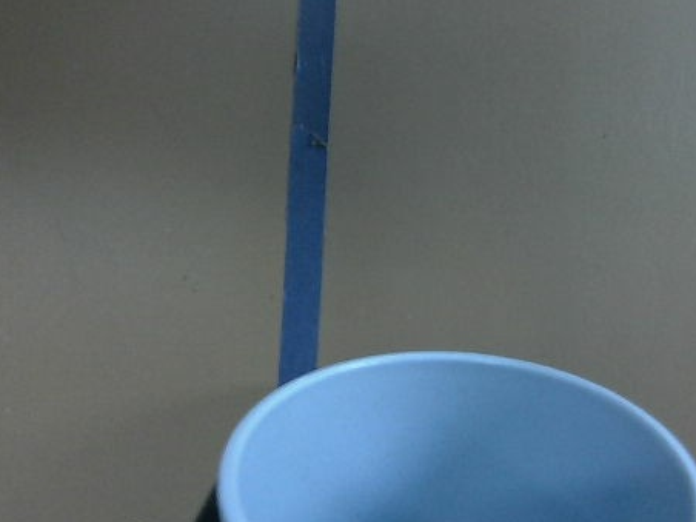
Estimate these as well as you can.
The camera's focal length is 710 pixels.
<question>Determine the distance from the spot at pixel (558,48) to the spot at pixel (222,240). Use millimeters. Return JSON.</question>
<answer>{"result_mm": 105}</answer>
<question>i need the depth for the spot at pixel (145,410)
Use millimeters. Return JSON.</question>
<answer>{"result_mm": 192}</answer>
<question>What's the distance to the spot at pixel (244,136) from the camera position? Use millimeters. Return JSON.</question>
<answer>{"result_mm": 190}</answer>
<question>How far is it from the spot at pixel (208,197) over to the spot at pixel (145,410)? Use millimeters. Return JSON.</question>
<answer>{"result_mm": 58}</answer>
